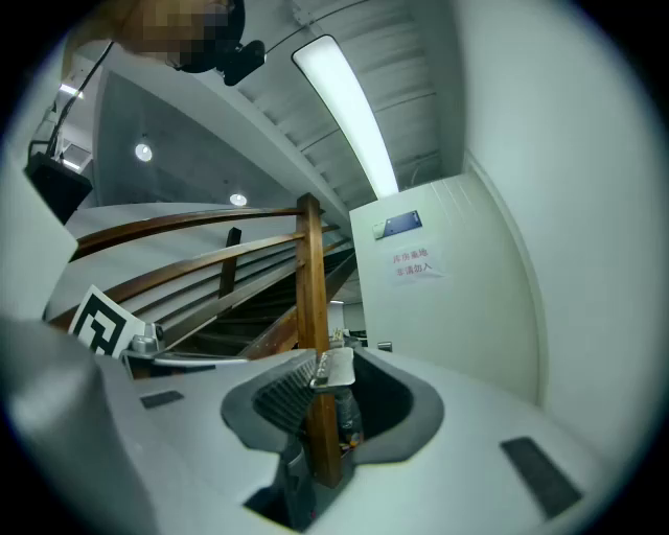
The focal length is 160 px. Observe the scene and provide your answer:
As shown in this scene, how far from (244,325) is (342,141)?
1.61 m

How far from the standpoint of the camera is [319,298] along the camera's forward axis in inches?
39.75

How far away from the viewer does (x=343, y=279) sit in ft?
5.75

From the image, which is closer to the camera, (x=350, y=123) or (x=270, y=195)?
(x=350, y=123)

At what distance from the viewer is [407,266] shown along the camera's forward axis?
0.78 meters

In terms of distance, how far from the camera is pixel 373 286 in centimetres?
84.3

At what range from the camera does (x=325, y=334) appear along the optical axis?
966mm

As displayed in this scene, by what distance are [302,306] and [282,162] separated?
38.99 inches

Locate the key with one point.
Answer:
[338, 369]

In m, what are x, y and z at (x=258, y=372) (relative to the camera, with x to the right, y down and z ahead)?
(-0.039, 0.052, 0.066)

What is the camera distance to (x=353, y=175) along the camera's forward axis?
135.2 centimetres

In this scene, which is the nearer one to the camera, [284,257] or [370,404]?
[370,404]

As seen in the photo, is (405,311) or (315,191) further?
(315,191)

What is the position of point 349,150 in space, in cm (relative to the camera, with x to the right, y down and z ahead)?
(11.1, -95.4, 111.1)

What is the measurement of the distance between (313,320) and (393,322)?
1.522 ft

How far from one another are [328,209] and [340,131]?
2.283 feet

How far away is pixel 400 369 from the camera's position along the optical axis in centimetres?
7.0

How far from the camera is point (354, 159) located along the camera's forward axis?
1189 mm
